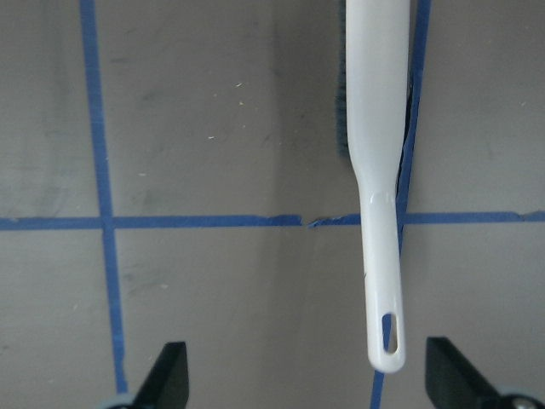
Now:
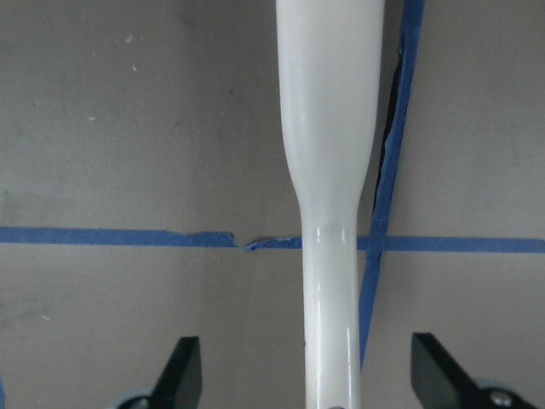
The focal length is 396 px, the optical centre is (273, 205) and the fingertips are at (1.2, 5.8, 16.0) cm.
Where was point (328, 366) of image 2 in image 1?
[382, 289]
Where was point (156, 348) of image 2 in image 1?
[242, 306]
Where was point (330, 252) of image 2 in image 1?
[381, 212]
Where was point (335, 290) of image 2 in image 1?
[384, 239]
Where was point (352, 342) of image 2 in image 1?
[396, 275]
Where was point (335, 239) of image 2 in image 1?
[383, 202]
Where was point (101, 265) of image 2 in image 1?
[208, 242]
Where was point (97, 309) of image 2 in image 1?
[202, 277]
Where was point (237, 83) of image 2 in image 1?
[306, 110]
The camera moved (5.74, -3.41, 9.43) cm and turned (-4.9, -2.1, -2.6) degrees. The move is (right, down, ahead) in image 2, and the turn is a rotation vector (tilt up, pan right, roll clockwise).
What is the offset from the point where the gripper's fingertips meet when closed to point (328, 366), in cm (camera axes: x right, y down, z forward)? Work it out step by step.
Match in image 1: (382, 289)
Lens distortion: small
Corrected for the turn = (382, 289) rotated by (4.9, 2.1, 2.6) degrees = (393, 260)
Disparity in y = 260 − 366 = -106 px
Pixels from centre = 260 − 205 = 55 px
Depth = (focal length × move down − pixels from centre × move ahead) / disparity = (396 × (-3.41) − 55 × 9.43) / (-106) = (-1350.36 − 518.65) / (-106) = -1869.01 / (-106) = 17.6 cm
Right of the camera = (x − centre x) × depth / focal length = (328 − 273) × 17.6 / 396 = 2.4 cm
Down from the camera = (y − centre y) × depth / focal length = (366 − 205) × 17.6 / 396 = 7.2 cm
Offset = (right, down, depth) − fingertips = (2.4, 7.2, 17.6) − (1.2, 5.8, 16.0) = (1.2, 1.4, 1.6) cm
Between the fingers? maybe
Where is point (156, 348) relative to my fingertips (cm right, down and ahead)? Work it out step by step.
Match in image 1: (242, 306)
Lens distortion: small
Corrected for the turn = (242, 306) rotated by (4.9, 2.1, 2.6) degrees = (253, 269)
Disparity in x = 253 − 156 = 97 px
Pixels from centre = 253 − 273 = -20 px
Depth = (focal length × move right − pixels from centre × move ahead) / disparity = (396 × 5.74 − (-20) × 9.43) / 97 = (2273.04 − (-188.6)) / 97 = 2461.64 / 97 = 25.4 cm
Right of the camera = (x − centre x) × depth / focal length = (156 − 273) × 25.4 / 396 = -7.5 cm
Down from the camera = (y − centre y) × depth / focal length = (348 − 205) × 25.4 / 396 = 9.2 cm
Offset = (right, down, depth) − fingertips = (-7.5, 9.2, 25.4) − (1.2, 5.8, 16.0) = (-8.7, 3.4, 9.4) cm
Between the fingers? no
